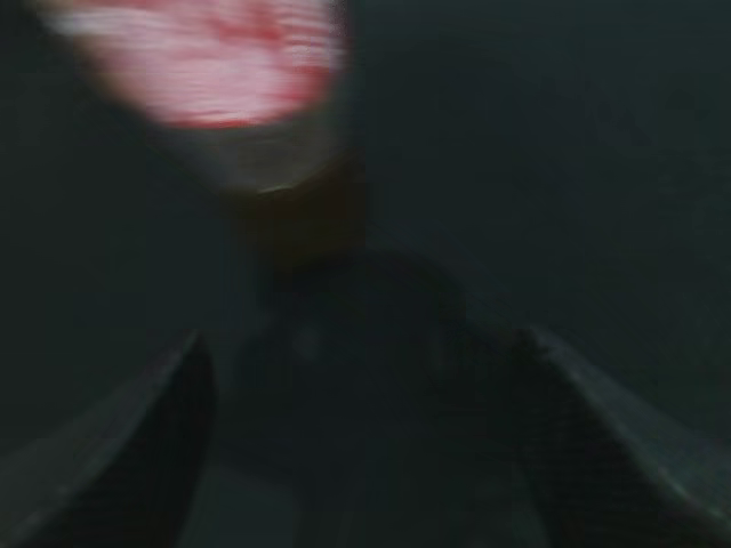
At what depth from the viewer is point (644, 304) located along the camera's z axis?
242 millimetres

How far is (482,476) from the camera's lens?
220mm

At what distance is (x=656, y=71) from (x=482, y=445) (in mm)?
202

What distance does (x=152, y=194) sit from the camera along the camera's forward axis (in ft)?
0.87

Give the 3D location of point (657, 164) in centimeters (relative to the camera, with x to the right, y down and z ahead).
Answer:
(13.5, -4.1, 26.4)

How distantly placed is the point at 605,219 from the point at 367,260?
0.11 metres

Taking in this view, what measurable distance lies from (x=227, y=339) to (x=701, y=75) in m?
0.26

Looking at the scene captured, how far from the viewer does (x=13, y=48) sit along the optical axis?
0.30 metres

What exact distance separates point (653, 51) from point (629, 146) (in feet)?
0.19

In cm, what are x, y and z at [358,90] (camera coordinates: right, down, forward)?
(-0.5, -8.3, 28.7)

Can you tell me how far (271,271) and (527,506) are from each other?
0.14 metres

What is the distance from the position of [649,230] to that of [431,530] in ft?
0.52

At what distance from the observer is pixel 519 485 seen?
0.21 metres

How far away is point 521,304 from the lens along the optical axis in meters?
0.24

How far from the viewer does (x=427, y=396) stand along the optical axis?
0.757 feet

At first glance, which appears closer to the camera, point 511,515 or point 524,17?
point 511,515

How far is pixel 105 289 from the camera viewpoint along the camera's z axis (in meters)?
0.25

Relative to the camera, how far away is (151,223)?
26.0 cm

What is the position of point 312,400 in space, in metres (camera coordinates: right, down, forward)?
(-0.023, 0.061, 0.232)
